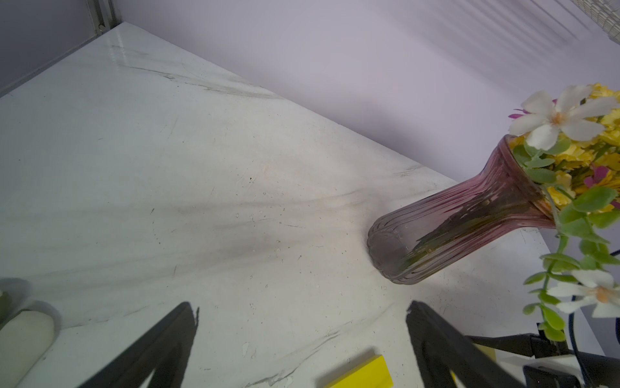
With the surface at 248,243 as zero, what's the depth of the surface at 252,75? around 17.6 cm
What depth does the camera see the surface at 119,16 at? around 41.1 cm
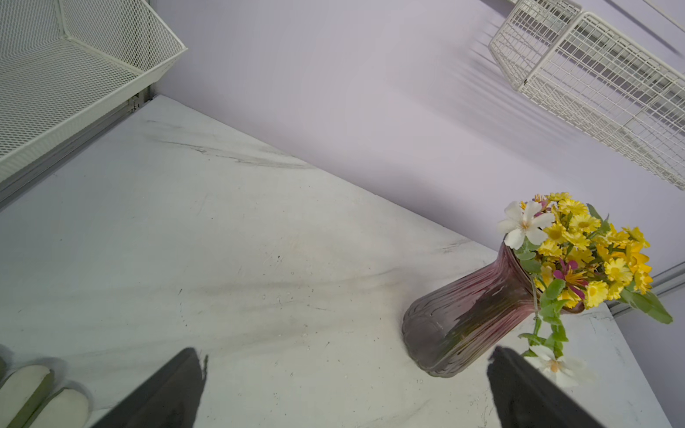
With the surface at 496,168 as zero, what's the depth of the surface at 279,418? around -24.6 cm
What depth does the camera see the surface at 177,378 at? around 8.5 cm
